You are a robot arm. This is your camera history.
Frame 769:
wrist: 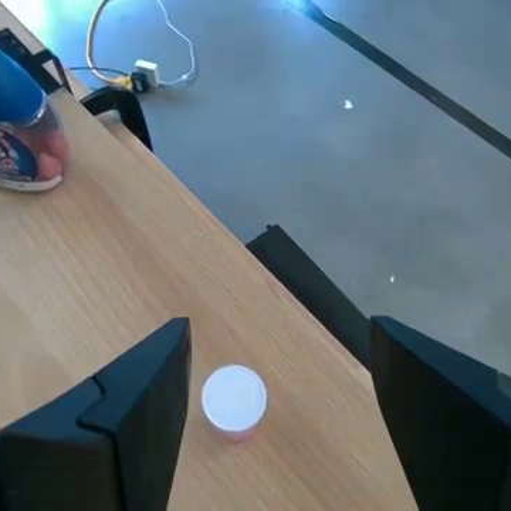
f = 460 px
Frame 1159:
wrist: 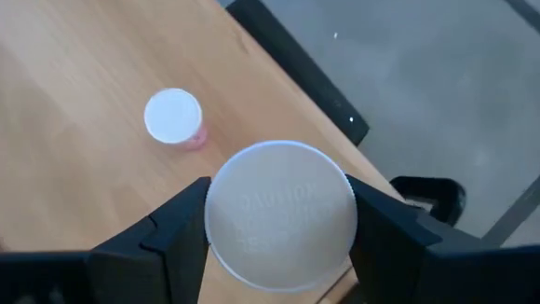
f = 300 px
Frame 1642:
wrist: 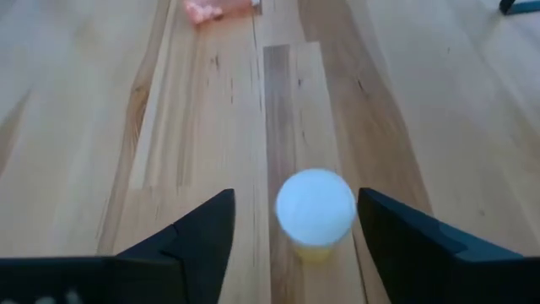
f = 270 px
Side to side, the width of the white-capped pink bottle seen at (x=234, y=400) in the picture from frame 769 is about 2.8 centimetres.
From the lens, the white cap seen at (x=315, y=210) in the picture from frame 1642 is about 9.0 centimetres away.
